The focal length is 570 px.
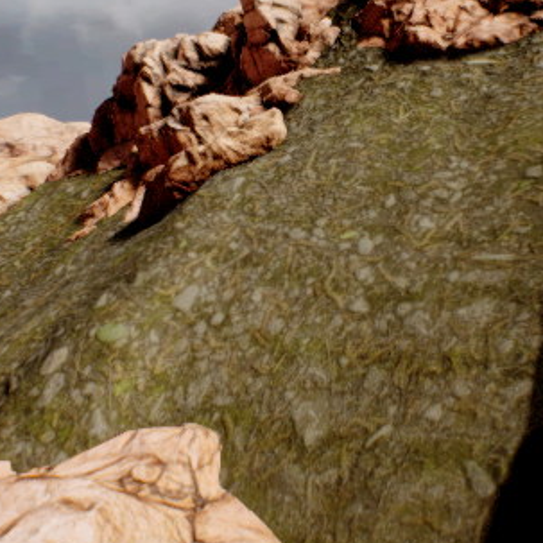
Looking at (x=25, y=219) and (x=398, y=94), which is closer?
(x=398, y=94)

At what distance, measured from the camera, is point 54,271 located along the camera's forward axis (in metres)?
42.2

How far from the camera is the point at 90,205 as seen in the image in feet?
166

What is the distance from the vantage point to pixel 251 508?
19879 mm

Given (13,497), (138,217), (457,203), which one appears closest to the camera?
(13,497)

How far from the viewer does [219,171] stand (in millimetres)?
36562

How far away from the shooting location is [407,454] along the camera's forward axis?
1818 centimetres

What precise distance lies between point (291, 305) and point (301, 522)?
967 cm

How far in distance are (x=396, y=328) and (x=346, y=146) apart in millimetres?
14826

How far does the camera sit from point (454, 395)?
18.8 meters

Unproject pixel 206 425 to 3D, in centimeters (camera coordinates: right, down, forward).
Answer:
(-231, 548, 2357)

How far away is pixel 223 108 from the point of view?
147ft

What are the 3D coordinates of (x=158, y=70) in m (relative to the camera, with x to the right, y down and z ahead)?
(-11.36, -20.36, 55.91)

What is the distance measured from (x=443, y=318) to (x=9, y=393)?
1927cm

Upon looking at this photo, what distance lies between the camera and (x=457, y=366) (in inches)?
773

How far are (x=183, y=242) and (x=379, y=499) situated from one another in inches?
713

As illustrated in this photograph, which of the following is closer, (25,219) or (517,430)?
(517,430)

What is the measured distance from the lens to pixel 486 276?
2213 centimetres

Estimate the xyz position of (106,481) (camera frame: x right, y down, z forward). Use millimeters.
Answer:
(-4948, 6118, 19838)

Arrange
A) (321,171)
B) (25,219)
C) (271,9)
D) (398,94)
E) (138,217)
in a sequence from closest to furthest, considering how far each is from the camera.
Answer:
1. (321,171)
2. (398,94)
3. (138,217)
4. (271,9)
5. (25,219)

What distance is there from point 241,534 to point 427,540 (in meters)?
5.28

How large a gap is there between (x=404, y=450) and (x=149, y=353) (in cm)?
1261

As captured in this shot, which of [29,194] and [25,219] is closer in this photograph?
[25,219]
